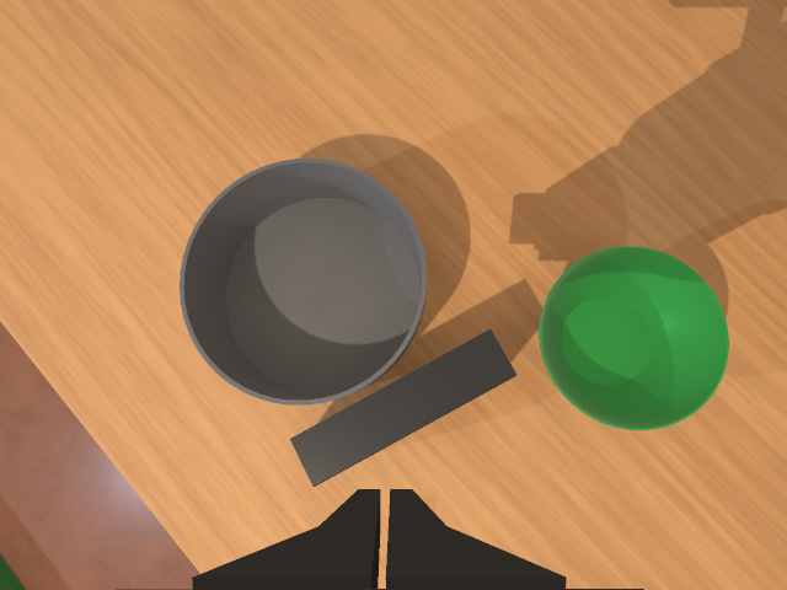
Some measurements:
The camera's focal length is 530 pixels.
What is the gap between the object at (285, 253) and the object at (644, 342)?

5.8 centimetres

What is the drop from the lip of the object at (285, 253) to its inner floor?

5.1 centimetres

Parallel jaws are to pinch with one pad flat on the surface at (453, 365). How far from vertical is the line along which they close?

0 deg

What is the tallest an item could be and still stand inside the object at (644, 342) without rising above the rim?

3.9 centimetres

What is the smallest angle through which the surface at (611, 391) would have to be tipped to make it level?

53 deg

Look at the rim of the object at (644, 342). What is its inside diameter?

8.8 centimetres

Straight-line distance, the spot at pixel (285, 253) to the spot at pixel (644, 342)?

21.3 centimetres

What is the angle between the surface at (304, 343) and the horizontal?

0 deg

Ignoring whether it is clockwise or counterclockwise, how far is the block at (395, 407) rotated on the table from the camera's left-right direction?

28 deg

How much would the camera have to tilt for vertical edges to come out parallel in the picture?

81 deg

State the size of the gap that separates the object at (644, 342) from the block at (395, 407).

1.6 centimetres

